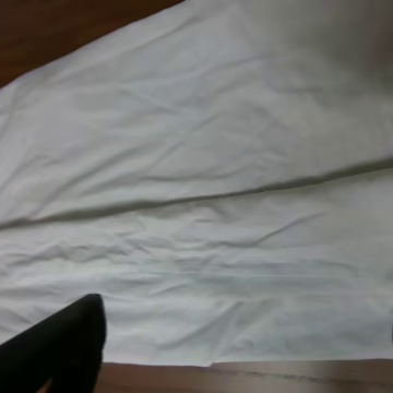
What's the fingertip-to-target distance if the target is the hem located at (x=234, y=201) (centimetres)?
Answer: Approximately 17.5 centimetres.
